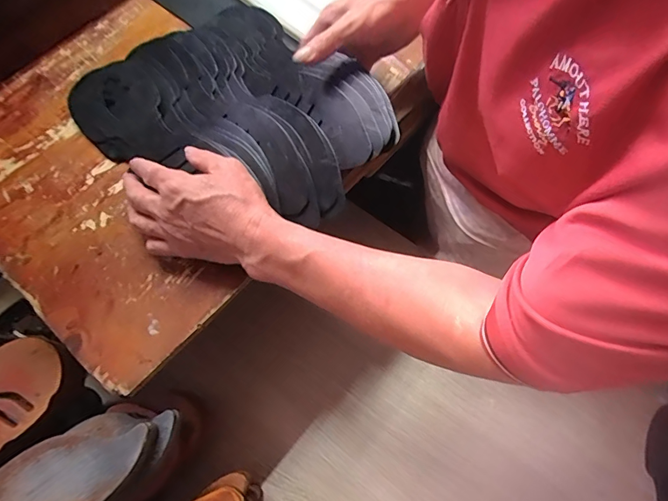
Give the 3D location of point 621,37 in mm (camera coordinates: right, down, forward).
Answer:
(113, -84, 159)

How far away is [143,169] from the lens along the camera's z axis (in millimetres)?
401

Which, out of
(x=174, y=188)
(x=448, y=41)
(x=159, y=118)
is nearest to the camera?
(x=448, y=41)

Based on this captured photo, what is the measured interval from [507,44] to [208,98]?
34.5cm

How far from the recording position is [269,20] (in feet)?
1.642

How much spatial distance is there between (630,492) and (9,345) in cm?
70.4

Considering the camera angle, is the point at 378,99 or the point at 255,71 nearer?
the point at 378,99

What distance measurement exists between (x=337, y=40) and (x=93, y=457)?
432 millimetres

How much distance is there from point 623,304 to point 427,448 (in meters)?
0.401

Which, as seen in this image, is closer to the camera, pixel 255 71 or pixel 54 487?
pixel 54 487

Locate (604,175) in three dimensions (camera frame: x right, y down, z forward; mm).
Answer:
(128, -35, 192)

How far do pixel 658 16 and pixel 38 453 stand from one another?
0.511 metres

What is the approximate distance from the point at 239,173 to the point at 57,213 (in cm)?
21.1

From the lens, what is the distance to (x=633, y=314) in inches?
7.47

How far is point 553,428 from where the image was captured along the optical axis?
0.517 m

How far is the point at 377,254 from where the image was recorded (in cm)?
33.6

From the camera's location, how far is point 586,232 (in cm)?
20.4

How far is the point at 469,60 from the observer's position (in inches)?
11.28

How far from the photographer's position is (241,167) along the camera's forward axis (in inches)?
15.31

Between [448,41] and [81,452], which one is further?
[81,452]

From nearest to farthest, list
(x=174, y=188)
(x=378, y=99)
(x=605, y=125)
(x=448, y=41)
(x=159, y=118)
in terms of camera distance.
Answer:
(x=605, y=125)
(x=448, y=41)
(x=174, y=188)
(x=378, y=99)
(x=159, y=118)

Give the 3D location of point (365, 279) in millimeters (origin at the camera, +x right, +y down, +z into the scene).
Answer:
(25, 22, 327)

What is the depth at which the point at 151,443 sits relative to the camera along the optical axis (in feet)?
1.278
